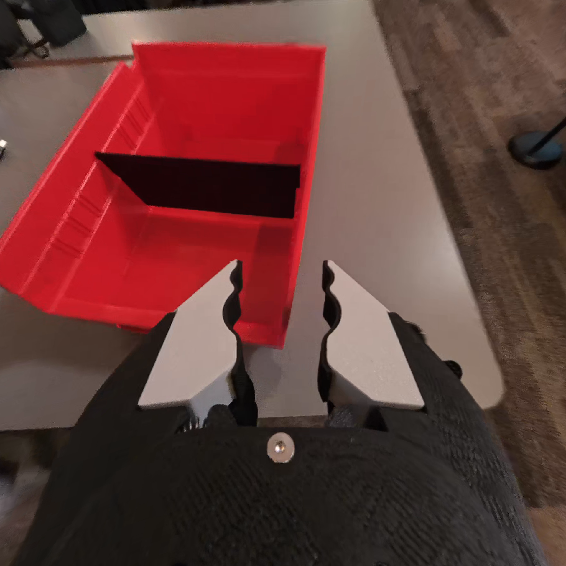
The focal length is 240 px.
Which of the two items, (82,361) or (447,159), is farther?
(447,159)

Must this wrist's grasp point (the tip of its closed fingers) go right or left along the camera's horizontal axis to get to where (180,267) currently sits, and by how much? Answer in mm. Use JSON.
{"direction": "left", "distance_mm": 115}

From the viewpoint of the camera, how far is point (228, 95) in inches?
11.23

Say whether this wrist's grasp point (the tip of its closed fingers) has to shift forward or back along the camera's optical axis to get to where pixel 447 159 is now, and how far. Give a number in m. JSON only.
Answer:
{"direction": "forward", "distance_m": 1.090}

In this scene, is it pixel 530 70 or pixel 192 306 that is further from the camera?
pixel 530 70

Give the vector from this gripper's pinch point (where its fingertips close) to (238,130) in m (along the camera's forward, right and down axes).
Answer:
(0.170, -0.061, -0.194)

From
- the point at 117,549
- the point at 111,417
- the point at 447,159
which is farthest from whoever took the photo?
the point at 447,159

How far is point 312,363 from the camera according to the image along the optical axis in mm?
228

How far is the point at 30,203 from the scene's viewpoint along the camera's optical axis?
0.182 meters

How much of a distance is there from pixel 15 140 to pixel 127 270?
323 millimetres

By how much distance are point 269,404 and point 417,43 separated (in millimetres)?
2447

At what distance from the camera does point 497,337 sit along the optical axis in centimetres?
91.1

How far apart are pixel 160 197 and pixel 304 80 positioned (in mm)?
206

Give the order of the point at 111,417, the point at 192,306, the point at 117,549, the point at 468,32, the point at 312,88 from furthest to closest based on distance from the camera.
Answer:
the point at 468,32 → the point at 312,88 → the point at 192,306 → the point at 111,417 → the point at 117,549

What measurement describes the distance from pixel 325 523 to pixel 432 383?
45 millimetres

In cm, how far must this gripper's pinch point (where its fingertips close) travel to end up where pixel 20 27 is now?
77.3

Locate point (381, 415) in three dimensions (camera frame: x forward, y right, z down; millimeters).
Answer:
(60, 25, 34)

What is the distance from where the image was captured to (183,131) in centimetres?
32.9

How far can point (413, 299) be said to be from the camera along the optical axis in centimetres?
24.7

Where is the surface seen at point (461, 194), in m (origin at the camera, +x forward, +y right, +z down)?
(1.158, 0.870, -0.431)

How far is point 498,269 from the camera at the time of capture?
1.010 metres

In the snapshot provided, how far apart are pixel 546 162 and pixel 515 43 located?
112.6 cm

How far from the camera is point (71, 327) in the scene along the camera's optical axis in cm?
24.9

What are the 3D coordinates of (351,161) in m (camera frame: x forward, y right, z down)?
(0.321, 0.092, -0.164)

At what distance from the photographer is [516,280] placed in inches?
38.96

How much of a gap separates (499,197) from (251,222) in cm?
141.9

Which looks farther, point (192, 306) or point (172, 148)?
point (172, 148)
